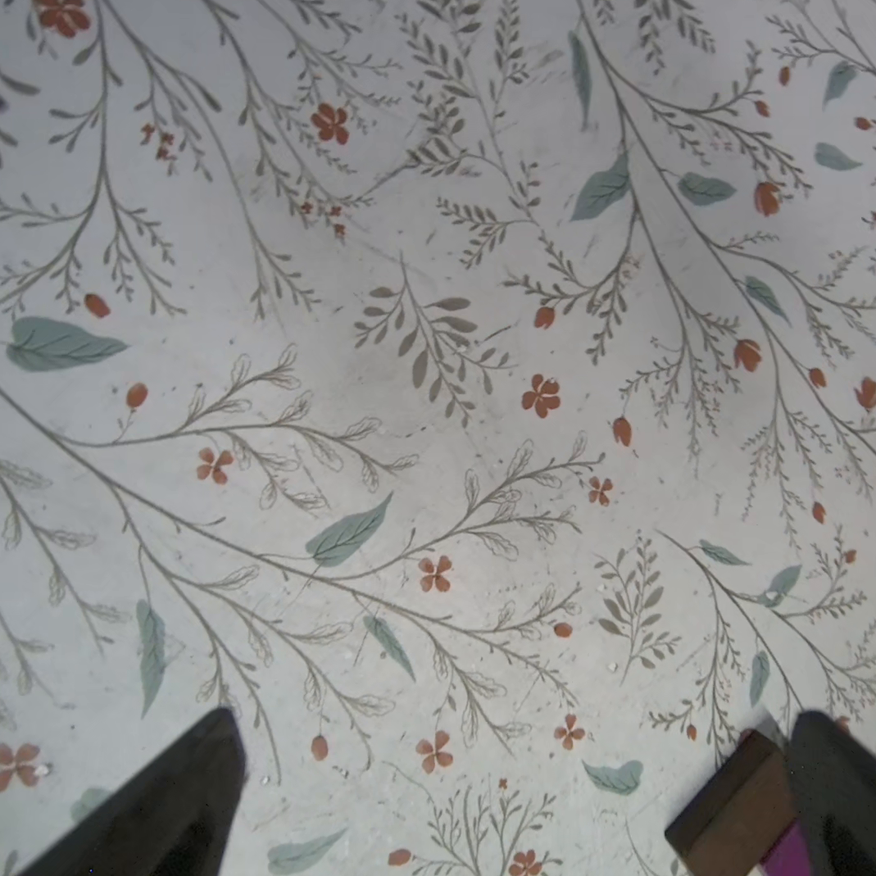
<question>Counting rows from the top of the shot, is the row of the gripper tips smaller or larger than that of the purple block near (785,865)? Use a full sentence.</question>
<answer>The row number is smaller for the gripper tips.</answer>
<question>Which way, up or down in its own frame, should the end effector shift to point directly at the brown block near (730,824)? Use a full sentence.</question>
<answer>To aim directly at the brown block near (730,824), the end effector must shift, in its own frame, down.</answer>
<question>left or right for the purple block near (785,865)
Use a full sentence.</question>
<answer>In the photo, the purple block near (785,865) is found to the right of the gripper.</answer>
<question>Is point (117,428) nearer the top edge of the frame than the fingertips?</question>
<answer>Yes.</answer>
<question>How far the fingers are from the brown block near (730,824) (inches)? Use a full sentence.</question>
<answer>The brown block near (730,824) sits 7.5 inches from the gripper's fingertips.</answer>
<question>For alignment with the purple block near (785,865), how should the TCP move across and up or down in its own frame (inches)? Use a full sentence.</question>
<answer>Aligning the claw with the purple block near (785,865) in gripper coordinates takes 4.5 inches right and 6.9 inches down.</answer>
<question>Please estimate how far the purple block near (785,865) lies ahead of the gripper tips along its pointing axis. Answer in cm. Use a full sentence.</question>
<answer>Depth-wise, along the approach, the purple block near (785,865) lies in front of the fingers by 6.8 centimeters.</answer>
